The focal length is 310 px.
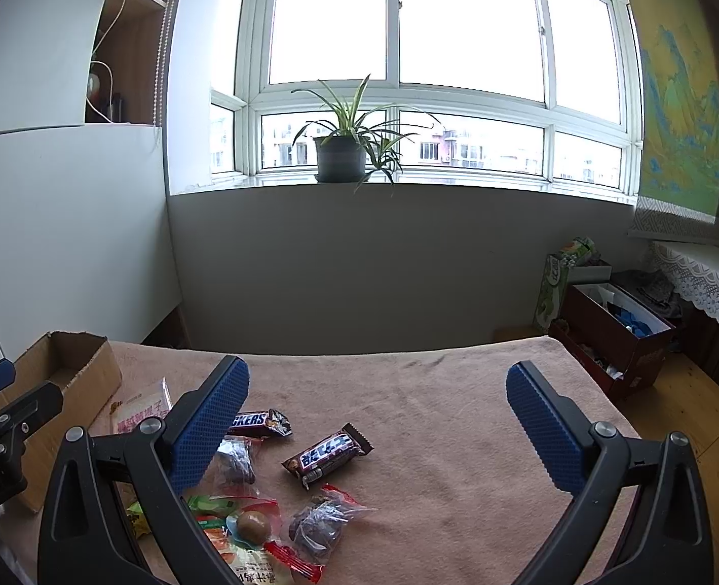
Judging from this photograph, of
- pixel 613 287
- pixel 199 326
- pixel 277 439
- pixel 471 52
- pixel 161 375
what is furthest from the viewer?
pixel 471 52

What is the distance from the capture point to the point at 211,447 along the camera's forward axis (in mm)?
79

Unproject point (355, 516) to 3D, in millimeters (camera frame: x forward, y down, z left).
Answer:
(202, 179, 6)

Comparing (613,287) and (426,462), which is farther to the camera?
(613,287)

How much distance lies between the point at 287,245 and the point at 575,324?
2.629ft

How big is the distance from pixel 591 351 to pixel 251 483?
778 millimetres

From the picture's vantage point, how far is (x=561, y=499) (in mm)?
184

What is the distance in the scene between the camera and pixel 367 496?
22.1cm

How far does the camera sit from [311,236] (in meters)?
0.784

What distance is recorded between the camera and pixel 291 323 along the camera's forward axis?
0.883 metres

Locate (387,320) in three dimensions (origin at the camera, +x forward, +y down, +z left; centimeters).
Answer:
(88.6, 7.9, -7.9)

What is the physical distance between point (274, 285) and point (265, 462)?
627 millimetres

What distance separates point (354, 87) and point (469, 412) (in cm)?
146.6

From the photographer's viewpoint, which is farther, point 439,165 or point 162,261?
point 439,165

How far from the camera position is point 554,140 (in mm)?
1325

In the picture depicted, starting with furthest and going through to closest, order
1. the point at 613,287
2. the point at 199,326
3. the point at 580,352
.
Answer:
the point at 199,326 → the point at 613,287 → the point at 580,352

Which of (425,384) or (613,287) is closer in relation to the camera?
(425,384)

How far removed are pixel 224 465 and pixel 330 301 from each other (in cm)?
65.3

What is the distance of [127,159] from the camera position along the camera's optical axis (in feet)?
1.765

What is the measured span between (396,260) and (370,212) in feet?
0.472

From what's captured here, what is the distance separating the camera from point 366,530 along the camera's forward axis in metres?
0.189

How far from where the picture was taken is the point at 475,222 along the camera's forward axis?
77.5 cm

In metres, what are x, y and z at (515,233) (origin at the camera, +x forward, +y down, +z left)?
(0.785, -0.162, -0.434)
